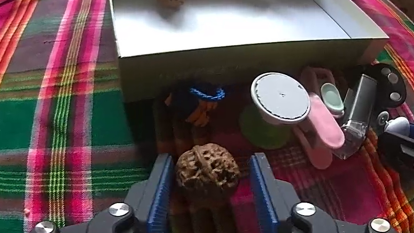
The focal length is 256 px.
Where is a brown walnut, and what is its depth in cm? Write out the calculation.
Location: (207, 179)
Edge pixels: (184, 190), (234, 159)
Size in pixels = √((234 - 184)² + (190 - 159)²) = 59 px
Real size ≈ 2.6 cm
Distance = focal length · real size / size in pixels = 256 · 2.6 / 59 = 11.3 cm
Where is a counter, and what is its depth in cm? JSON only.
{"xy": [3, 103], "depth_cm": 12.8}
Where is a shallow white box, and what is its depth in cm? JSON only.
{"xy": [244, 58], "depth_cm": 15.1}
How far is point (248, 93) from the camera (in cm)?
16.9
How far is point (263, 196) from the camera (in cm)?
8.9
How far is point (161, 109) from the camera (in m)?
0.150
